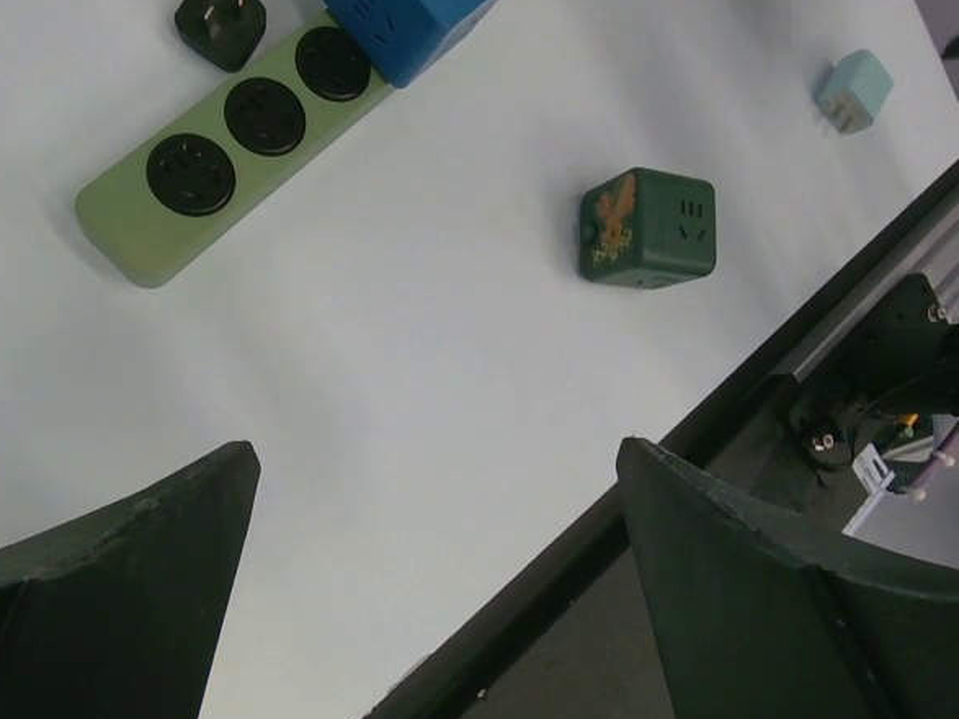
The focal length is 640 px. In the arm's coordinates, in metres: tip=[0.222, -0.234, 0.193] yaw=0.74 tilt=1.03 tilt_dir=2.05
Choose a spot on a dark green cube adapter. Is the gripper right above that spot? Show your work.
Dark green cube adapter: pixel (647, 227)
Going straight down, the gripper lands at: (296, 446)
Gap right in the picture ≈ 0.176 m
Gap up in the picture ≈ 0.116 m
Picture right, in the arm's axes = (cos(yaw), sin(yaw)) = (cos(0.74), sin(0.74)) = (0.738, 0.674)
Picture up, in the arm's axes = (-sin(yaw), cos(yaw)) = (-0.674, 0.738)
Move = gap right · picture right + gap up · picture up = 0.176 · (0.738, 0.674) + 0.116 · (-0.674, 0.738) = (0.052, 0.204) m
New position = tip + move = (0.222, -0.234) + (0.052, 0.204) = (0.274, -0.030) m
Length of the move = √(0.052² + 0.204²) = 0.211 m
Lined up (within 0.02 m)? 0.211 ≥ 0.02, so no
